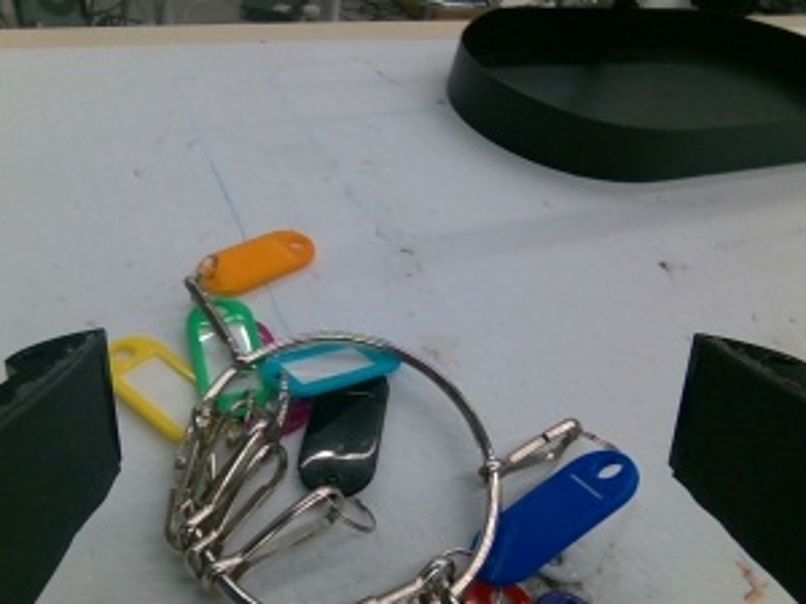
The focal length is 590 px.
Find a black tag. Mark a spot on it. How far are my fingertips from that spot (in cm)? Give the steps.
Where the fingertips would meet: pixel (385, 360), depth ≈ 11.4 cm
Black tag: pixel (350, 433), depth ≈ 16.6 cm
Ahead = object depth - fingertip depth = 16.6 - 11.4 = 5.2 cm
Right of the fingertips ≈ -0.5 cm
Down from the fingertips ≈ 2.4 cm
Total distance = √(ahead² + right² + down²) = √(5.2² + (-0.5)² + 2.4²) = 5.7 cm
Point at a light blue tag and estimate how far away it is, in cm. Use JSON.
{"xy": [329, 366], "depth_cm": 17.9}
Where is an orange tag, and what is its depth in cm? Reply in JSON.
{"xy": [256, 261], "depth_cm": 21.3}
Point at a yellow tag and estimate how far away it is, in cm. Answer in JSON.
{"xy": [149, 385], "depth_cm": 17.3}
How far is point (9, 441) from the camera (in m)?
0.063
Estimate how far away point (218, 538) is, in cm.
14.1
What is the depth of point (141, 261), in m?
0.212
